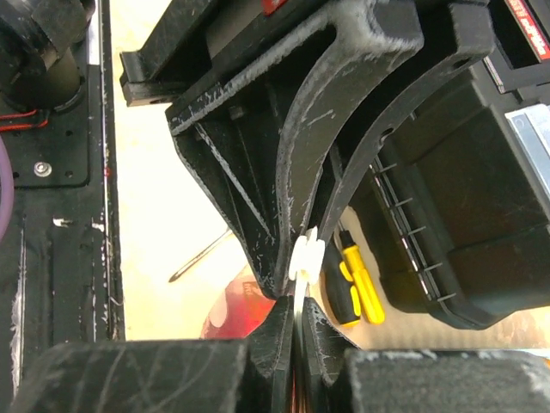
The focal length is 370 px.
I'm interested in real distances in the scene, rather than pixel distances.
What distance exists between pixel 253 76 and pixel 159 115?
12.88 inches

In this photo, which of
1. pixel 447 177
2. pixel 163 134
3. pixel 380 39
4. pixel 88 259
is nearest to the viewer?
pixel 380 39

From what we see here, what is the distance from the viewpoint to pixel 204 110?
11.8cm

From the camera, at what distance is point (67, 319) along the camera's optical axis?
0.315 m

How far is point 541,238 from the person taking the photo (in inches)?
8.26

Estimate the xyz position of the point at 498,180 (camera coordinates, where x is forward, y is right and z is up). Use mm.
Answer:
(228, 144, 17)

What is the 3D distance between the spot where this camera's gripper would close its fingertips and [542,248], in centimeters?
16.6

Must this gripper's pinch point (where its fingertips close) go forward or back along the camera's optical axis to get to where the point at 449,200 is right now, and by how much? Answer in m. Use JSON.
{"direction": "forward", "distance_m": 0.119}

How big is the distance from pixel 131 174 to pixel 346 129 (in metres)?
0.298

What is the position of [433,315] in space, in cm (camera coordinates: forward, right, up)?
(29.4, 13.0, -8.9)

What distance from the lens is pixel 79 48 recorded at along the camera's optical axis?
1.286 ft

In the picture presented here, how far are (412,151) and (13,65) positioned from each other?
0.292 m

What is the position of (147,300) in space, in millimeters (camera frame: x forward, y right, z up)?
(338, -112, -83)

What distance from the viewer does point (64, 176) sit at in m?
0.347

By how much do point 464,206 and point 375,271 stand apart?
0.514 ft

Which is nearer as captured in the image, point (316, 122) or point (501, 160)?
point (316, 122)

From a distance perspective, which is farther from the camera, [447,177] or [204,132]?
[447,177]

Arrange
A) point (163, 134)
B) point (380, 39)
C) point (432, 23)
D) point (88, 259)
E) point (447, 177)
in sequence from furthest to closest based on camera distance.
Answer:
point (163, 134), point (88, 259), point (447, 177), point (432, 23), point (380, 39)

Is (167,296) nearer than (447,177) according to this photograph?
No

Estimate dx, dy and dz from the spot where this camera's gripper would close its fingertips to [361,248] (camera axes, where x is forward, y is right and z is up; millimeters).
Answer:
(250, 84, -7)

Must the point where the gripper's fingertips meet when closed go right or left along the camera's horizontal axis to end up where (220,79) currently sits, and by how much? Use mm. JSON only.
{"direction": "left", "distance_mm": 24}

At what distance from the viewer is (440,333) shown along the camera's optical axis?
389mm

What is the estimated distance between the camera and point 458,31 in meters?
0.086

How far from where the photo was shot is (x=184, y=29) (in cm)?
10.0

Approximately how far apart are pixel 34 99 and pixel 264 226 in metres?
0.302

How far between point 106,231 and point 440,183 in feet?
0.943

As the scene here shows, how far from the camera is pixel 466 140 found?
243mm
